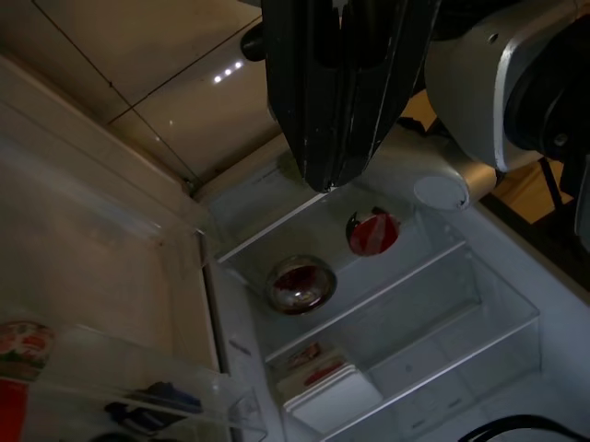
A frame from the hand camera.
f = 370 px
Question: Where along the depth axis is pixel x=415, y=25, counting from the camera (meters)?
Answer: I'd say 0.064 m.

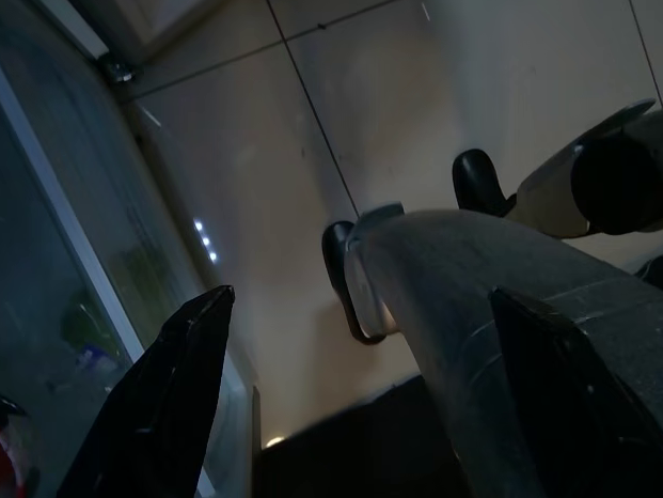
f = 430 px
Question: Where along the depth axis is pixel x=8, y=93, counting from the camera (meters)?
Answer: I'd say 0.303 m.

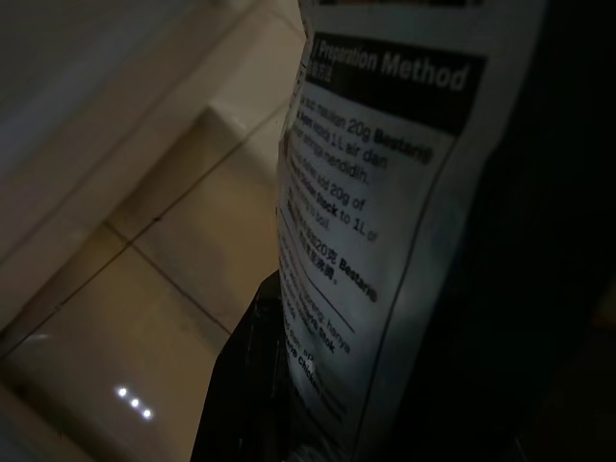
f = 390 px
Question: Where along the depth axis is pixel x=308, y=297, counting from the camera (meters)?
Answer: I'd say 0.061 m.

